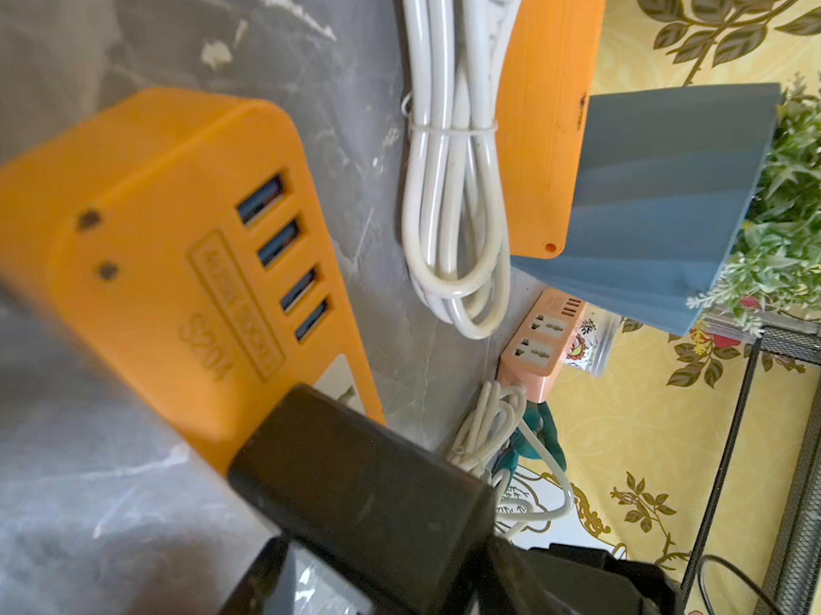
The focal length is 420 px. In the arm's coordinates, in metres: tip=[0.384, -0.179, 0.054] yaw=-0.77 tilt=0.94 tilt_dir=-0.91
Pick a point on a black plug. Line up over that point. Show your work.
Black plug: pixel (360, 498)
Going straight down, the gripper lands at: (379, 559)
Error right in the image ≈ -0.002 m
Error up in the image ≈ 0.023 m
Image right, in the arm's axes = (cos(yaw), sin(yaw)) = (cos(-0.77), sin(-0.77)) = (0.718, -0.696)
Image up, in the arm's axes = (-sin(yaw), cos(yaw)) = (0.696, 0.718)
Move = error right × image right + error up × image up = -0.002 × (0.718, -0.696) + 0.023 × (0.696, 0.718) = (0.015, 0.018) m
New position = tip + move = (0.384, -0.179) + (0.015, 0.018) = (0.399, -0.161) m
Length of the move = √(0.015² + 0.018²) = 0.023 m
Lined up before the move (within 0.02 m)? 0.023 ≥ 0.02, so no
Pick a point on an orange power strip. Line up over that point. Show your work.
Orange power strip: pixel (140, 254)
Going straight down, the gripper lands at: (379, 559)
Error right in the image ≈ -0.017 m
Error up in the image ≈ 0.069 m
Image right, in the arm's axes = (cos(yaw), sin(yaw)) = (cos(-0.77), sin(-0.77)) = (0.718, -0.696)
Image up, in the arm's axes = (-sin(yaw), cos(yaw)) = (0.696, 0.718)
Move = error right × image right + error up × image up = -0.017 × (0.718, -0.696) + 0.069 × (0.696, 0.718) = (0.036, 0.061) m
New position = tip + move = (0.384, -0.179) + (0.036, 0.061) = (0.420, -0.118) m
Length of the move = √(0.036² + 0.061²) = 0.071 m
Lined up before the move (within 0.02 m)? 0.071 ≥ 0.02, so no
